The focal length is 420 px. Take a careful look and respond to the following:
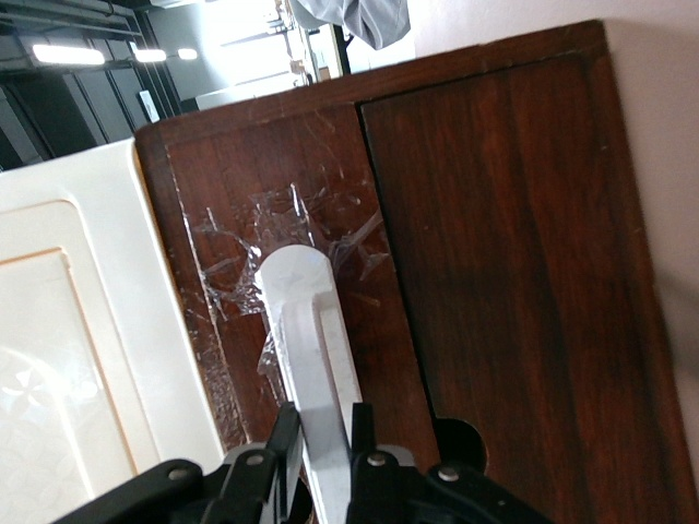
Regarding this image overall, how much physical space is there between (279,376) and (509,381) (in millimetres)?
109

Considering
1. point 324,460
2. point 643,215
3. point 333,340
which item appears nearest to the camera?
point 324,460

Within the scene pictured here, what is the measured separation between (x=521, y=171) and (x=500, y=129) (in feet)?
0.07

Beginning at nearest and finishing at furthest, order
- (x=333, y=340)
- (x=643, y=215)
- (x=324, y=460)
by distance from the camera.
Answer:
(x=324, y=460)
(x=333, y=340)
(x=643, y=215)

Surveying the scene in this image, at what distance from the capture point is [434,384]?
19.9 cm

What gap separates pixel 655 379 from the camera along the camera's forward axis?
20.8 cm

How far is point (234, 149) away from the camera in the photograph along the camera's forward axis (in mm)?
179

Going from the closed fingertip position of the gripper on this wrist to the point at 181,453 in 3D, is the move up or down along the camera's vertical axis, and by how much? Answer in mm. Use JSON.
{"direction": "down", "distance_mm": 32}

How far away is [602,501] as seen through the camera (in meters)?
0.22

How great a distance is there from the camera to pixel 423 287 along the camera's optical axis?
0.631ft

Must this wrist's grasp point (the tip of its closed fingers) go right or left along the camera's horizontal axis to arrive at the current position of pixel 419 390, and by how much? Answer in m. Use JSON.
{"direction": "right", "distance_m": 0.043}

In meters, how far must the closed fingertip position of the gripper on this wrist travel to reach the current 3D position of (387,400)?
0.04

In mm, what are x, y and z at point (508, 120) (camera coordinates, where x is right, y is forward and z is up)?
(69, 187, 65)

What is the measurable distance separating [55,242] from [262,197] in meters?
0.09

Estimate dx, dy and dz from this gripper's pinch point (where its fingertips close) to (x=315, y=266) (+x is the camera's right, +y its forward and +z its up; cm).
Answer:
(-0.4, 1.3, 5.3)

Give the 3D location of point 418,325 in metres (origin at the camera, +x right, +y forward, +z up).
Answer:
(0.030, 0.195, -0.026)

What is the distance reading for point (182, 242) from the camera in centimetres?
18.1

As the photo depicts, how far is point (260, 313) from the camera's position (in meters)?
0.19

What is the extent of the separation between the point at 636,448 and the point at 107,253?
0.881ft

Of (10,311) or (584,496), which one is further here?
(584,496)

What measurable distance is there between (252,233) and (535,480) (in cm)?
18.5

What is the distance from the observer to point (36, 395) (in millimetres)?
185

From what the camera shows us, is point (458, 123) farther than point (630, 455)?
No

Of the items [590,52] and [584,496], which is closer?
[590,52]

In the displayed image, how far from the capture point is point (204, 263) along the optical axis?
18.2 cm

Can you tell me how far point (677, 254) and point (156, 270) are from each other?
0.23 meters

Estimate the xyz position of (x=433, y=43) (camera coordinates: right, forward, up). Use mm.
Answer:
(79, 416, 223)
